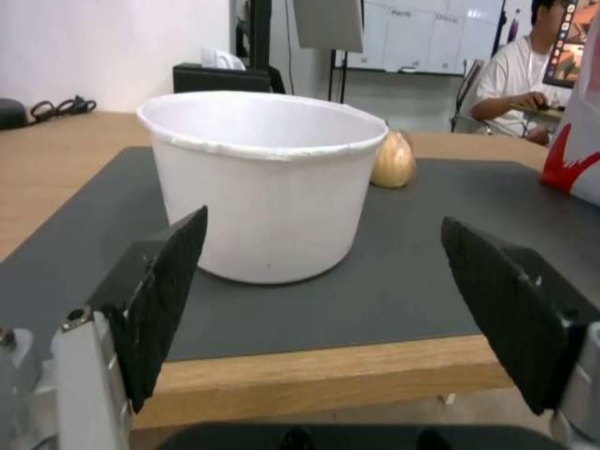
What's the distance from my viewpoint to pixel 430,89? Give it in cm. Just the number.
312.7
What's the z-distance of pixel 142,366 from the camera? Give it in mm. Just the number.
83
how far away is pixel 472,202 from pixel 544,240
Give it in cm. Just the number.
10.0
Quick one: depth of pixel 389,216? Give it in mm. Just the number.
400
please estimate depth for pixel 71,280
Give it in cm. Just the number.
24.9
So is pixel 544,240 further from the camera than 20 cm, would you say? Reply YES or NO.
YES
